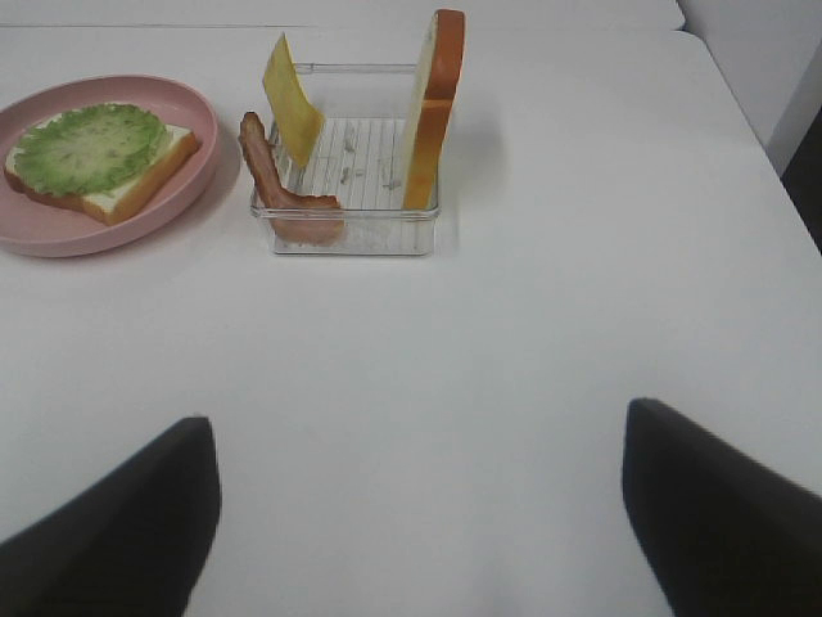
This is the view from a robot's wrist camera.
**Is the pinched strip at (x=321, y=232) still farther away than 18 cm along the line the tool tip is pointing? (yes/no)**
Yes

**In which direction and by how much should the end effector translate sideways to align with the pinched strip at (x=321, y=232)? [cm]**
Left 5.7 cm

